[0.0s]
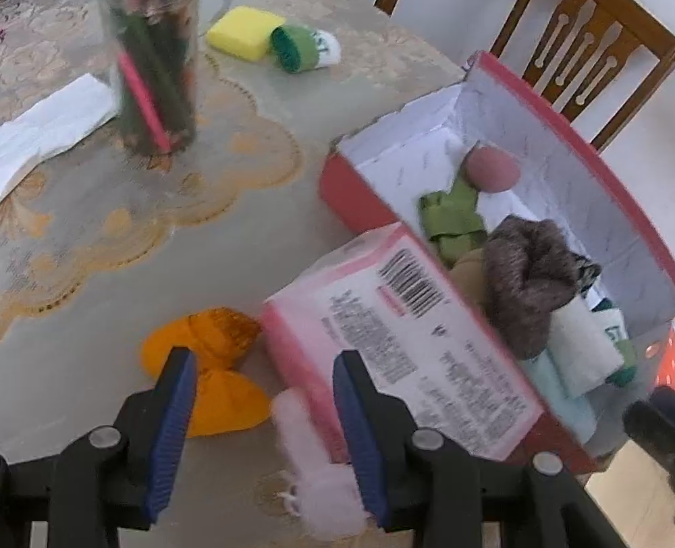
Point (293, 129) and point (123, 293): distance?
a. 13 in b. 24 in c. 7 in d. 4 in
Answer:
c.
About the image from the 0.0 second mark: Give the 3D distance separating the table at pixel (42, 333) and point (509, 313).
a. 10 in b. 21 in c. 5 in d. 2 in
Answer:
a.
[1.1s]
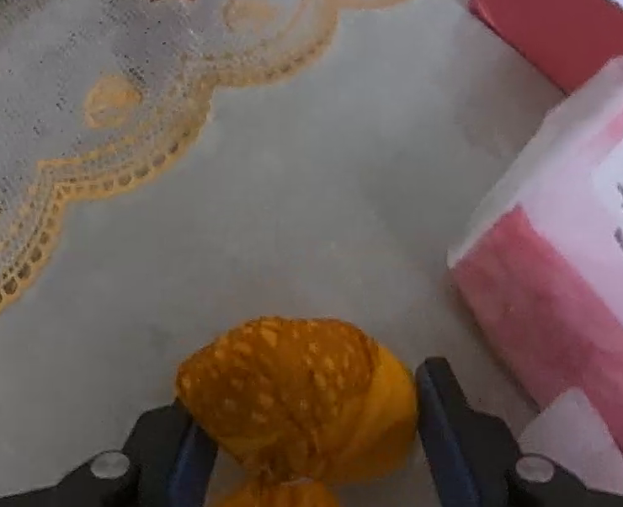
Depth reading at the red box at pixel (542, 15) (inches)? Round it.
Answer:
6 in.
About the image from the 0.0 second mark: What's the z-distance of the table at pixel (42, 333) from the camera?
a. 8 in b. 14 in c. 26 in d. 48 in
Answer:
a.
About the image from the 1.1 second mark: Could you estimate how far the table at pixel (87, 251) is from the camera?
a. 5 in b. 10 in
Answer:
a.
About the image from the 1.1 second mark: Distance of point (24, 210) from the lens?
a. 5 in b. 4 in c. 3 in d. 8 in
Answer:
a.
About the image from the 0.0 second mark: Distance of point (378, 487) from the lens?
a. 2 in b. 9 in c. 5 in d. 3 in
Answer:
d.
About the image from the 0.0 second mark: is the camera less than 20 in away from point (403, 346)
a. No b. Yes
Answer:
b.
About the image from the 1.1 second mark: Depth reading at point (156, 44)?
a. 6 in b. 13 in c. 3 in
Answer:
a.
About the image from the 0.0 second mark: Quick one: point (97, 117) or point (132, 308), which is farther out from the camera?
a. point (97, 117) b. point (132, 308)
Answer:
a.
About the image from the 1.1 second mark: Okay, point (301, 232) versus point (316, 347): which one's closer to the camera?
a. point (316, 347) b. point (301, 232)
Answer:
a.
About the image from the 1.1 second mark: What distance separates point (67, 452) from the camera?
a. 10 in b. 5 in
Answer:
b.
